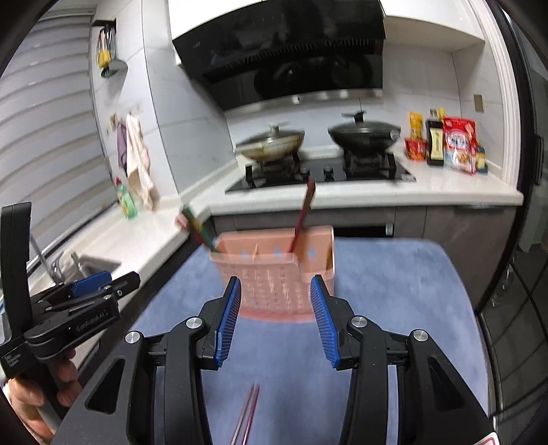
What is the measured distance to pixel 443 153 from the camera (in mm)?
690

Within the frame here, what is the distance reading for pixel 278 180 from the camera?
33.94 inches

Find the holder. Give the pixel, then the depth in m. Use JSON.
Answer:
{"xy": [274, 274], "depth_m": 0.300}

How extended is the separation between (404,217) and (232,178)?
0.842m

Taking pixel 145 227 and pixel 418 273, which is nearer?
pixel 418 273

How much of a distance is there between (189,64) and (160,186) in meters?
0.604

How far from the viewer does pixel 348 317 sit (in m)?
0.082

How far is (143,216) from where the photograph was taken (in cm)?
87.6

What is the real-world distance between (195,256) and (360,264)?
0.451m

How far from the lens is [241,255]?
0.372m

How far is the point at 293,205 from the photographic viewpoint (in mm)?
702

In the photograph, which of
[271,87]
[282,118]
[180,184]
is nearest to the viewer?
[180,184]

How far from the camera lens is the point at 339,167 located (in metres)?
0.875

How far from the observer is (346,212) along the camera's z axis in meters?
0.674

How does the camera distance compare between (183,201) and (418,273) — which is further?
(183,201)

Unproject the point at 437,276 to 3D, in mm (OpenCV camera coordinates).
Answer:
(341, 98, 344)

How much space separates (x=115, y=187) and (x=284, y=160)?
0.921 meters

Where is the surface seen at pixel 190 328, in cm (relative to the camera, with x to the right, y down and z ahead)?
(-3.3, 3.8, 7.1)
